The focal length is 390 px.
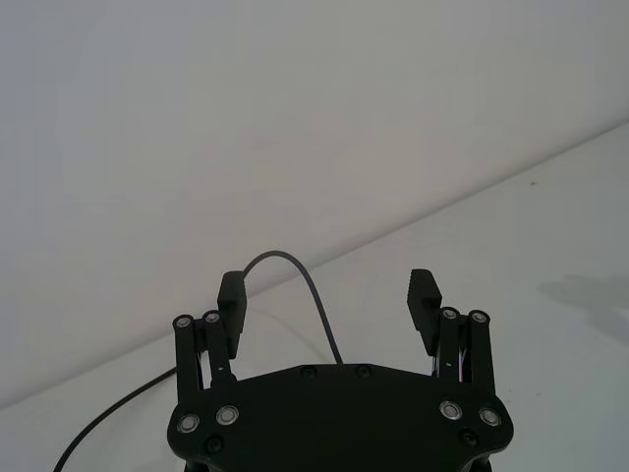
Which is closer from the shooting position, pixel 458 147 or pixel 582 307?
pixel 582 307

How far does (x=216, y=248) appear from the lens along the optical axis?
0.40 m

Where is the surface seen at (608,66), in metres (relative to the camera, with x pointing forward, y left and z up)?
(0.537, -0.410, 0.229)

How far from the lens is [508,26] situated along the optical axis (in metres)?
0.44

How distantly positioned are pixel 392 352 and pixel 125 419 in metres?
0.25

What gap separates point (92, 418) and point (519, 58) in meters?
0.60

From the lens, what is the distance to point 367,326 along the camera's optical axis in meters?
0.35

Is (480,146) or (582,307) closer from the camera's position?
(582,307)

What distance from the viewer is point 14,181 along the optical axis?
30.1 cm

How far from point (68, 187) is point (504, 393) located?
374mm

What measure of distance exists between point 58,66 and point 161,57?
7.1cm

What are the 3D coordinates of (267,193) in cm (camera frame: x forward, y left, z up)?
(39.4, 4.9, 3.7)

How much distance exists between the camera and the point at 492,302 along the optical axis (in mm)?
350

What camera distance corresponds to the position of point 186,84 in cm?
31.6

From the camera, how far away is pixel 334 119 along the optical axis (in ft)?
1.28

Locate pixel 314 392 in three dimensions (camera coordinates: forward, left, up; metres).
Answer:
(0.107, 0.001, -0.045)

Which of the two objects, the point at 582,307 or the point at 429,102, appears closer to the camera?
the point at 582,307

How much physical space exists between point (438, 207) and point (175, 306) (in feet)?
1.14

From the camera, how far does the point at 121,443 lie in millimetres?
326

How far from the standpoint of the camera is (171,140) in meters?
0.33

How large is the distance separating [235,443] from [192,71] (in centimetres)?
29.7
